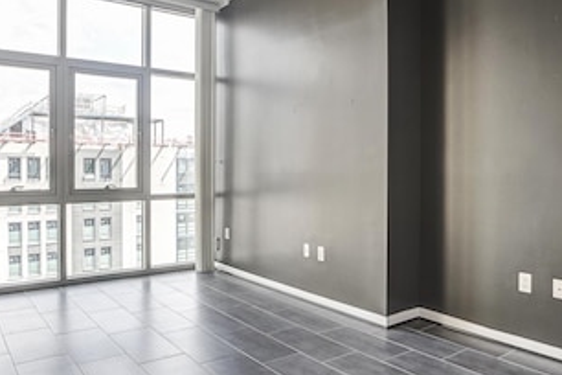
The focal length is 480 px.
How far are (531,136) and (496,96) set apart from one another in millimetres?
368

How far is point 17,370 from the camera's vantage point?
271 cm

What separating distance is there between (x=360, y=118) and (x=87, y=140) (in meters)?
2.79

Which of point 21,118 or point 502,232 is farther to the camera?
point 21,118

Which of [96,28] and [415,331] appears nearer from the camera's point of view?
[415,331]

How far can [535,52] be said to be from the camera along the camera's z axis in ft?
9.91

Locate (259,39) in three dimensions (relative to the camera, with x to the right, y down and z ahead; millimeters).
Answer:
(-222, -1504, 4811)

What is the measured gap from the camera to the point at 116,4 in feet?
16.1

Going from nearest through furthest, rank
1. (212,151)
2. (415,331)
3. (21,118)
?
(415,331), (21,118), (212,151)

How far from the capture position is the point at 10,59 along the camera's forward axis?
431cm

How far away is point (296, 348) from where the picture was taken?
3132mm

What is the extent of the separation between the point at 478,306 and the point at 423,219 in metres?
0.74

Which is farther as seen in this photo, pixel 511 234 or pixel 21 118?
pixel 21 118

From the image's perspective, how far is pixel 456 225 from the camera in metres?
3.50

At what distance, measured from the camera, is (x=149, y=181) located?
5.18 m

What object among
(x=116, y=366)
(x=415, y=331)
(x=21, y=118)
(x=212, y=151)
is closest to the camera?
(x=116, y=366)

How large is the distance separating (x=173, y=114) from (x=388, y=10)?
279cm

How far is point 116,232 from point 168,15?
8.04ft

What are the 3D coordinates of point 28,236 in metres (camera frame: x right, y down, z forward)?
(-2.42, 0.46, 4.51)

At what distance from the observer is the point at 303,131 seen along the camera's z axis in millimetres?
4291

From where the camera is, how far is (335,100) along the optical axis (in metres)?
3.97

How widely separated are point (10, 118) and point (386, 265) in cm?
361

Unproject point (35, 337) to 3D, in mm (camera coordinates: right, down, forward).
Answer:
(-1681, 1021, 3236)
